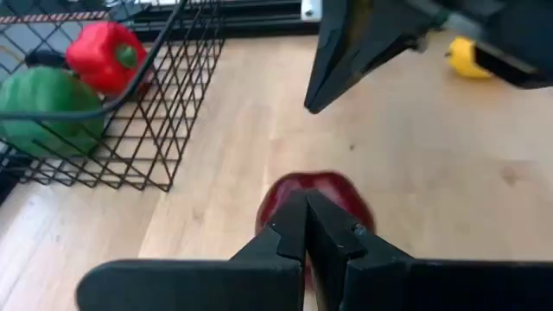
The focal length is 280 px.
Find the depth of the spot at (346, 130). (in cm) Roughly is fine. About 28 cm.
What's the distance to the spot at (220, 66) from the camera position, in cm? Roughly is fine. About 36 cm.
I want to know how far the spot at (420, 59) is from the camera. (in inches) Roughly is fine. About 13 in.
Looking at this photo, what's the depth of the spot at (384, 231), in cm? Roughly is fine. About 21 cm.
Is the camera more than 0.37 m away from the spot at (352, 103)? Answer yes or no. No.
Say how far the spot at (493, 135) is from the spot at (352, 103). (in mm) About 133 mm.
